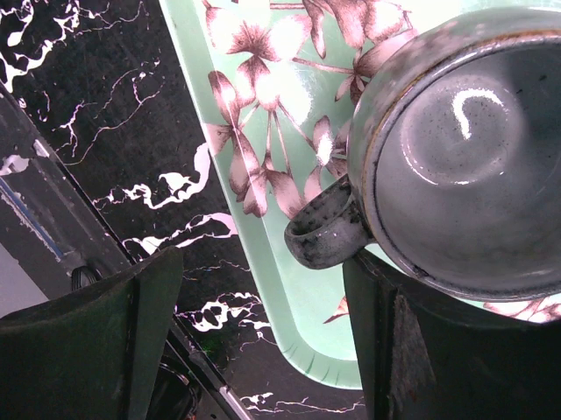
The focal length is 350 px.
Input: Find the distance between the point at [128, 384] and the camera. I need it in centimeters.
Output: 9 cm
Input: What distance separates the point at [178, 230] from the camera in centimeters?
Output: 25 cm
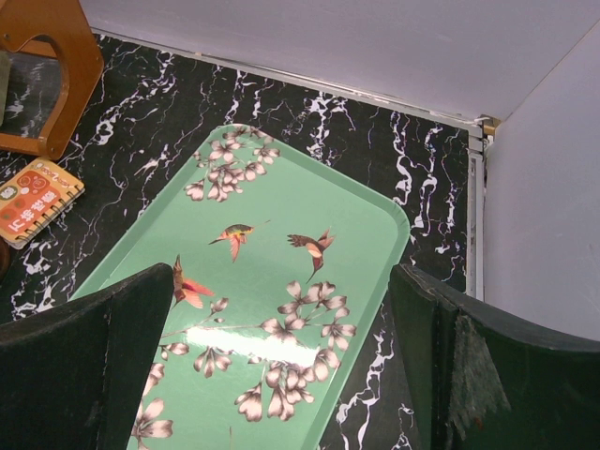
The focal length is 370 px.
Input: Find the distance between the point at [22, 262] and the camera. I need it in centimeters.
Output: 43 cm
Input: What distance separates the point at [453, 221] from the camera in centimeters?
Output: 53 cm
